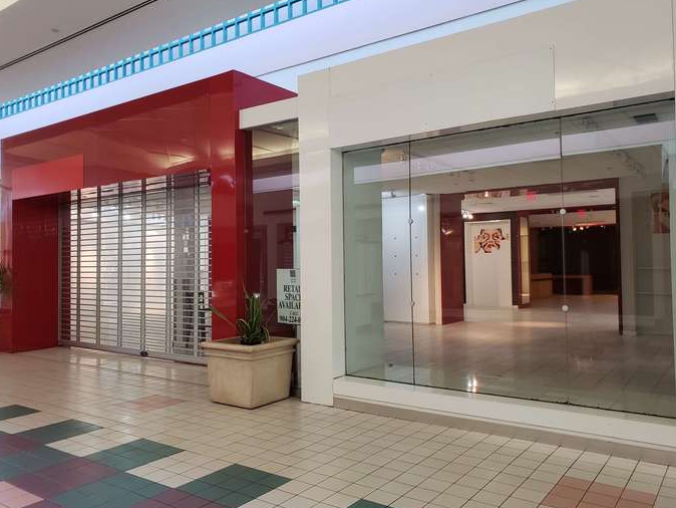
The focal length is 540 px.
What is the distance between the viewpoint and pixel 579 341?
4830 mm

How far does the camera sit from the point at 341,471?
12.7ft

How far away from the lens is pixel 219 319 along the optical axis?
6478 mm

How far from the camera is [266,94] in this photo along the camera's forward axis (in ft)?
22.9

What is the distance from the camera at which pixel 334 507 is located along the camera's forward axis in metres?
3.29

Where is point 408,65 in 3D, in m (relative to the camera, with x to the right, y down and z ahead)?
(0.67, -1.79, 5.20)

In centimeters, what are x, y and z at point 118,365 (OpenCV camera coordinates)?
(-329, 168, 812)

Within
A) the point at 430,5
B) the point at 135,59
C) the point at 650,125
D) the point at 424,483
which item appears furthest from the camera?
the point at 135,59

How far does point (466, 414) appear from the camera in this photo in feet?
15.7

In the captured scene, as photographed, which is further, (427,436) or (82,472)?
(427,436)

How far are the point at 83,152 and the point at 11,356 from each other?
3.75 meters

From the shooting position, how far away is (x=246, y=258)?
21.4 feet

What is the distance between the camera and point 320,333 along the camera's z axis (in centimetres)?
573

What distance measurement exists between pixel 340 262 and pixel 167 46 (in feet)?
20.0

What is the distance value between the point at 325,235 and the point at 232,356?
62.9 inches

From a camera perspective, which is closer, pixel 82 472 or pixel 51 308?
pixel 82 472

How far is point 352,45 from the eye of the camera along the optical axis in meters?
7.88

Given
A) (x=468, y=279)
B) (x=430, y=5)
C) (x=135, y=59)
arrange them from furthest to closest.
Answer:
1. (x=135, y=59)
2. (x=430, y=5)
3. (x=468, y=279)

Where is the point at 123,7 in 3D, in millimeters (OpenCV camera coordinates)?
(-2430, -2792, 6148)

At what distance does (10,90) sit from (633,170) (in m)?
9.36

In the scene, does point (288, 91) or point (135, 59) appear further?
point (135, 59)

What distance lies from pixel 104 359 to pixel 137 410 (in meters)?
3.44

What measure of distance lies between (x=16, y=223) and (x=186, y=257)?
3.65 metres
